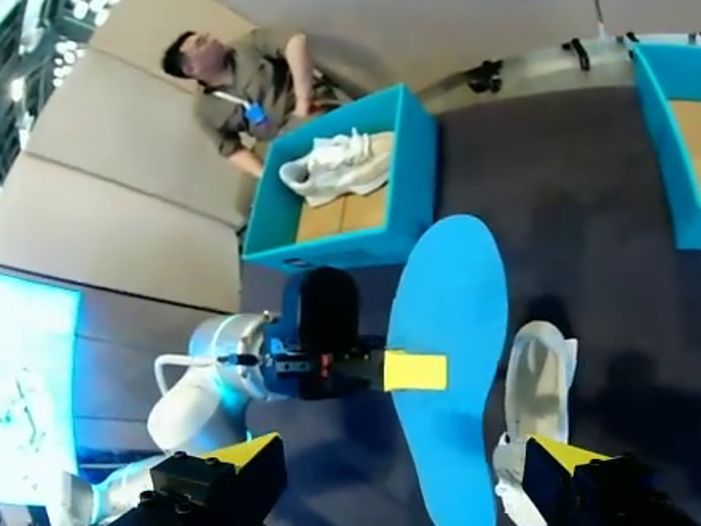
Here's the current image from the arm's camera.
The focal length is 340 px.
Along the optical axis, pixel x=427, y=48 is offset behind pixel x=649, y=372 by 107.6 cm.
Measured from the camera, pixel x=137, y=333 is 155.8 cm away.
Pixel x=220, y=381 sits 35.4 cm from the camera.
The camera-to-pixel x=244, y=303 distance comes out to 90.8 cm.
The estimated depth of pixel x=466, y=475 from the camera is 18.4 cm.
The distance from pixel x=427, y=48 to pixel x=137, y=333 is 206.2 cm.
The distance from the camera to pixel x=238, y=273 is 224.9 cm.
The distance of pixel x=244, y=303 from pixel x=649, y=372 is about 92.6 cm.
